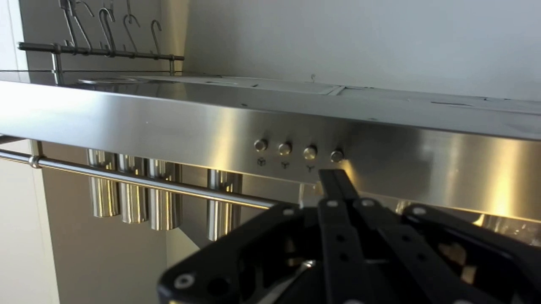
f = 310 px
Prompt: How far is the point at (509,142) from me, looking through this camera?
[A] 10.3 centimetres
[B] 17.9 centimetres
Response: B

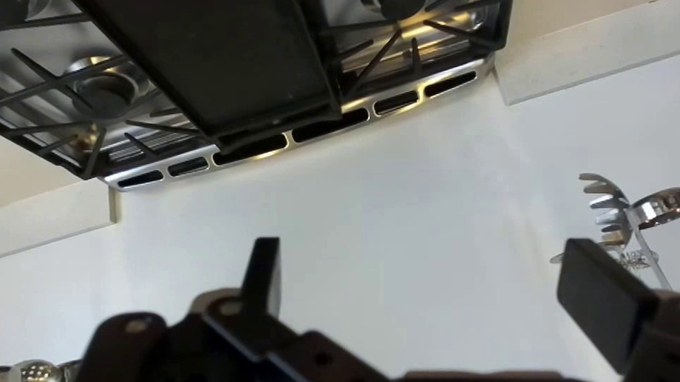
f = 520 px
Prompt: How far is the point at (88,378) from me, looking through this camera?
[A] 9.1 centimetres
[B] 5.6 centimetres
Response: A

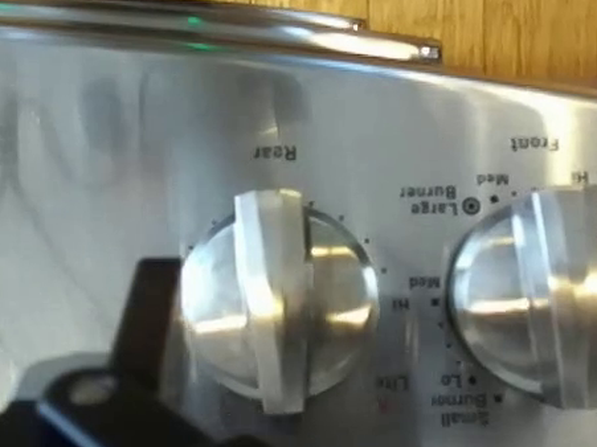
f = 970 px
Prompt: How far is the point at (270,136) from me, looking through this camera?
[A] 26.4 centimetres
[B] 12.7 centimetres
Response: A

